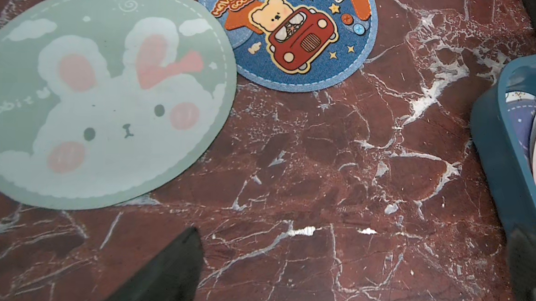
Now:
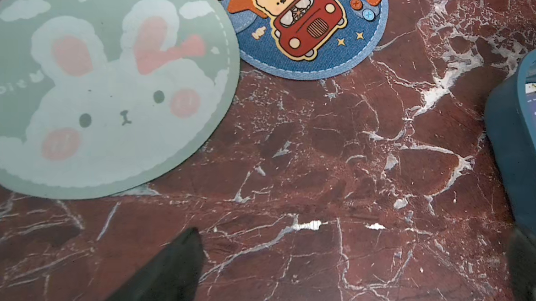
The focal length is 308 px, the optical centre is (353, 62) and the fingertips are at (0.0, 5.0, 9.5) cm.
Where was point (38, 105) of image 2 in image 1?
[45, 120]
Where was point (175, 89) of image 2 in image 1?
[175, 103]
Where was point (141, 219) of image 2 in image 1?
[143, 228]
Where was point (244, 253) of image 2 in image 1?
[242, 259]
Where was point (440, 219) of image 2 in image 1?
[429, 223]
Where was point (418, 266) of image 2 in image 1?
[408, 269]
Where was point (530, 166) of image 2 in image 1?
[512, 172]
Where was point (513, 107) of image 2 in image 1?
[495, 115]
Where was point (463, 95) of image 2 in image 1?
[450, 104]
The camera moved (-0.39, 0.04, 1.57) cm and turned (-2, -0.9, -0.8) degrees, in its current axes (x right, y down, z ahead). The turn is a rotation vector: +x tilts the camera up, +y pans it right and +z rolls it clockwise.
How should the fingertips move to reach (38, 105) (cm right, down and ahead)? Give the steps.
Same point in image 1: (45, 120)
Lens distortion: small, but non-square pixels can throw off triangulation
Depth by eye ≈ 21.1 cm
Right of the camera = (x − centre x) × depth ÷ focal length = (38 − 353) × 21.1 ÷ 308 = -21.6 cm
Down from the camera = (y − centre y) × depth ÷ focal length = (105 − 62) × 21.1 ÷ 308 = 2.9 cm
From the fingertips = (right, down, depth) − fingertips = (-21.6, 2.9, 21.1) − (0.0, 5.0, 9.5) = (-21.6, -2.1, 11.6) cm
Between the fingers? no
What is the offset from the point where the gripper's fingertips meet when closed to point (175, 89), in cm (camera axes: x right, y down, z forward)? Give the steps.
Same point in image 1: (175, 103)
Lens distortion: small
Without the rotation = (175, 103) rotated by (2, 0.9, 0.8) degrees = (182, 89)
Disparity in x = 182 − 175 = 7 px, too small to triangulate
Depth by eye ≈ 23.9 cm
Right of the camera = (x − centre x) × depth ÷ focal length = (175 − 353) × 23.9 ÷ 308 = -13.8 cm
Down from the camera = (y − centre y) × depth ÷ focal length = (89 − 62) × 23.9 ÷ 308 = 2.1 cm
From the fingertips = (right, down, depth) − fingertips = (-13.8, 2.1, 23.9) − (0.0, 5.0, 9.5) = (-13.8, -2.9, 14.4) cm
Between the fingers? no
